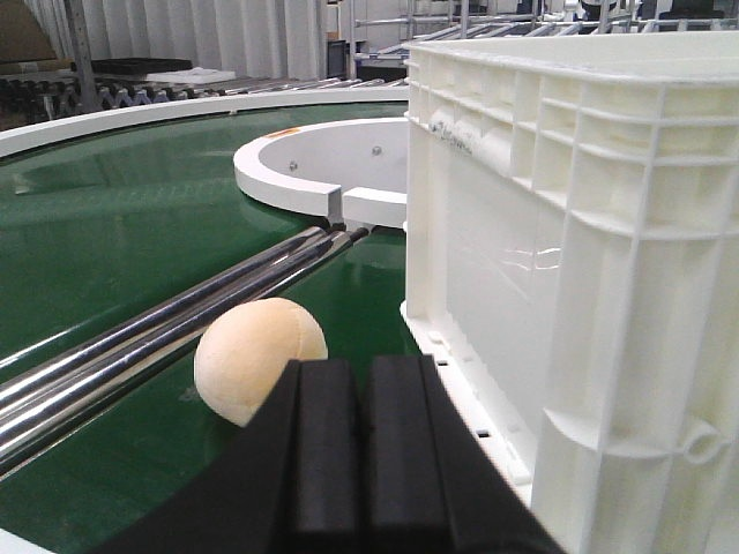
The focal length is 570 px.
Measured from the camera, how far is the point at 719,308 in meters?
0.203

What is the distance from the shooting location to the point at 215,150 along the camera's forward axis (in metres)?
1.146

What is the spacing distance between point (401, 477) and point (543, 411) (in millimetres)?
192

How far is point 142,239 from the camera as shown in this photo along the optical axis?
684 millimetres

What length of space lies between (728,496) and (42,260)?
644mm

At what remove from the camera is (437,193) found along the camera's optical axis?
410mm

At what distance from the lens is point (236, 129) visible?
1.356 m

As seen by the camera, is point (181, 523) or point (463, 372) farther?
point (463, 372)

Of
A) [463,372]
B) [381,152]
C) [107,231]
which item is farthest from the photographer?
[381,152]

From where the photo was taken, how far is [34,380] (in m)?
0.423

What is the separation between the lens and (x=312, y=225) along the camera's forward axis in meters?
0.715

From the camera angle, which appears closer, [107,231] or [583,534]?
[583,534]

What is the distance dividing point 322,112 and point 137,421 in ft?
4.306

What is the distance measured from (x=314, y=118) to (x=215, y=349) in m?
1.235

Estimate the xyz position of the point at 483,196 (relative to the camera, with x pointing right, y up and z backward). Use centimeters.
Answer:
(7.7, 3.4, -33.5)

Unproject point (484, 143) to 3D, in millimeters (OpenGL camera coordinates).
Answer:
(70, 59, -303)

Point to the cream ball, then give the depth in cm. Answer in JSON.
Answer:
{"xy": [261, 357], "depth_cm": 33.2}

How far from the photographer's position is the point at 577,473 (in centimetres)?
24.0
